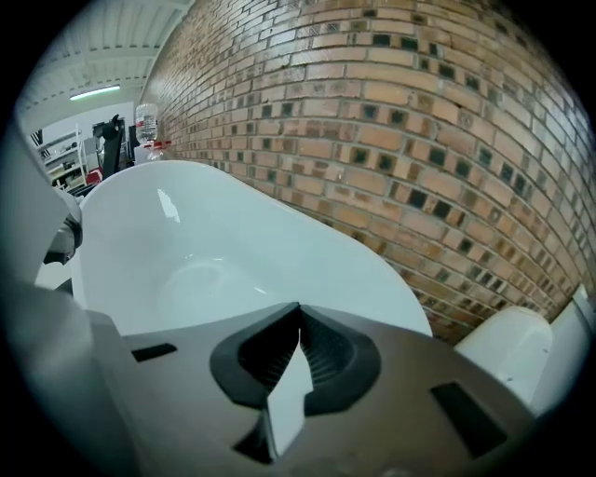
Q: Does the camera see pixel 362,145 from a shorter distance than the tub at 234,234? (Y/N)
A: Y
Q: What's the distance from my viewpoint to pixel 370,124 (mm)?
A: Around 277 mm
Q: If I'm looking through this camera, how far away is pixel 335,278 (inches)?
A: Around 17.3 in
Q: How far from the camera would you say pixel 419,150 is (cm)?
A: Around 24.4 cm
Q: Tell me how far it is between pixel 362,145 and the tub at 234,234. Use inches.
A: Around 24.3 in
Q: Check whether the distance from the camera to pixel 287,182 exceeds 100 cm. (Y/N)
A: N
